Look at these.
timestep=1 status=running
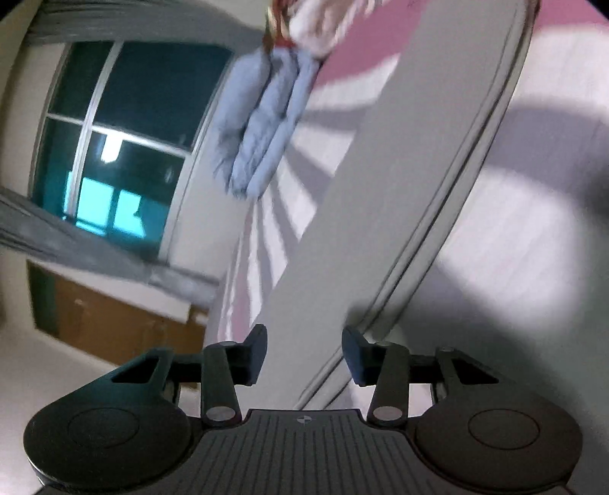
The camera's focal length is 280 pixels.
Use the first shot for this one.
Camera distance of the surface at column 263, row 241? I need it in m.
0.62 m
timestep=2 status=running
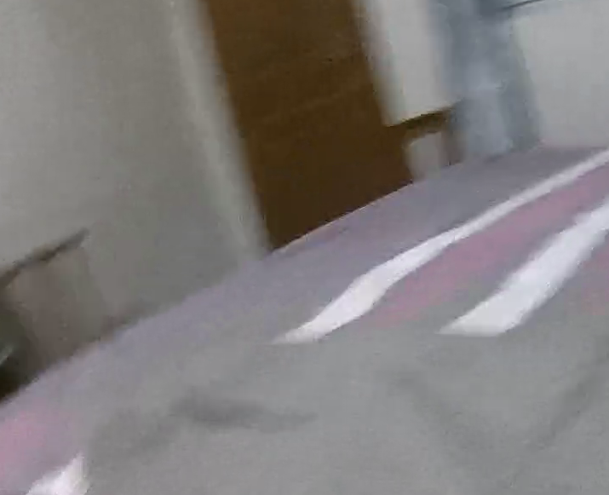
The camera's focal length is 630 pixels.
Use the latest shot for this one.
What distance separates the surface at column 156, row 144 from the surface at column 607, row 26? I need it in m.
1.61 m
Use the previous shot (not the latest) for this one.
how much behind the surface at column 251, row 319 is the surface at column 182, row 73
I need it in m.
0.88 m
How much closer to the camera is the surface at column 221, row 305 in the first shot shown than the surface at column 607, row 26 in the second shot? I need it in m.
0.38 m
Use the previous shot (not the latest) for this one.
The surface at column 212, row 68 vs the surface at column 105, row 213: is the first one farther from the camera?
nope
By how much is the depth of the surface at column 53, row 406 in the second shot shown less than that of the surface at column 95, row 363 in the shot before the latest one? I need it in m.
1.41 m
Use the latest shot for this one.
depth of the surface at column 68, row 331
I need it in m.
1.96 m
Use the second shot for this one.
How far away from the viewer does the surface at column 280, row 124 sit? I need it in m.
2.34 m
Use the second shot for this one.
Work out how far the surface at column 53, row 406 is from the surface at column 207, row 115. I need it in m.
2.04 m
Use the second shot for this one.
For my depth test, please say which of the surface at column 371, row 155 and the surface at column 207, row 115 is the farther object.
the surface at column 207, row 115
